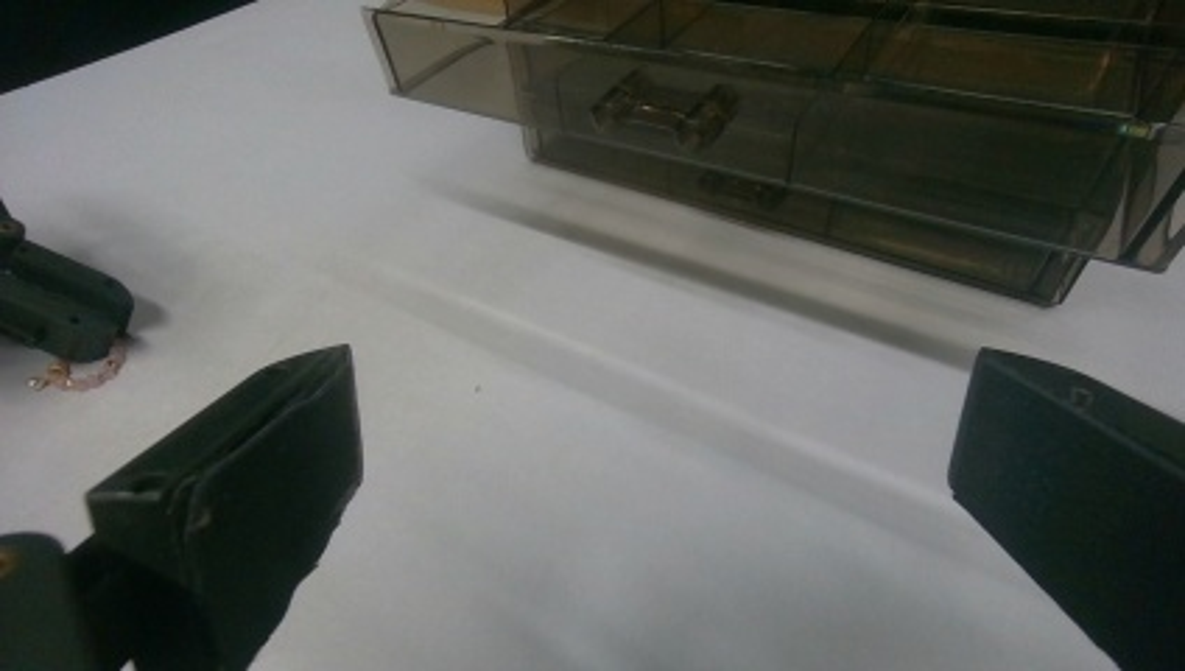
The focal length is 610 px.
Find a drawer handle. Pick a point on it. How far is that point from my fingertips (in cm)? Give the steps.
Where the fingertips would meet: pixel (639, 370), depth ≈ 11.2 cm
Drawer handle: pixel (635, 104), depth ≈ 16.6 cm
Ahead = object depth − fingertip depth = 16.6 − 11.2 = 5.4 cm
Right of the fingertips ≈ 0.3 cm
Down from the fingertips ≈ -7.0 cm
Distance = √(ahead² + right² + down²) = √(5.4² + 0.3² + (-7.0)²) = 8.8 cm
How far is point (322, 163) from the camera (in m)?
0.328
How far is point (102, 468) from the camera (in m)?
0.194
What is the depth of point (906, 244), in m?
0.225
